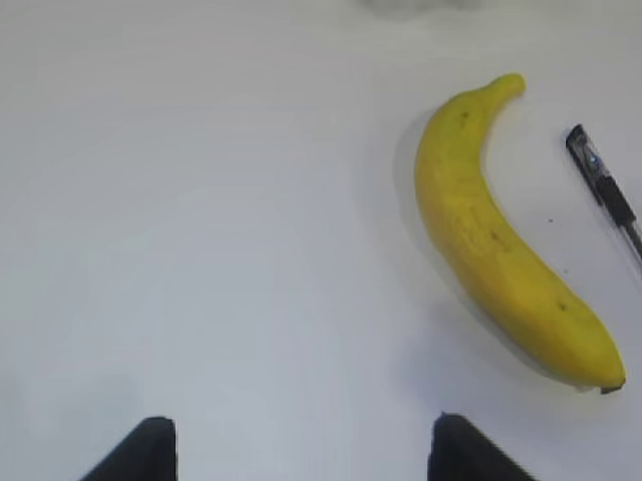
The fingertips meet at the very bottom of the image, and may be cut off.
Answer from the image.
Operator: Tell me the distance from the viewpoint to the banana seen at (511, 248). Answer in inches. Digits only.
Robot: 13.5
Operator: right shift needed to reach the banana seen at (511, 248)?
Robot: yes
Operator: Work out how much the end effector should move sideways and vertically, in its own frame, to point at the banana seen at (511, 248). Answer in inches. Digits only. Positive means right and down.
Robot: 4.5, 1.1
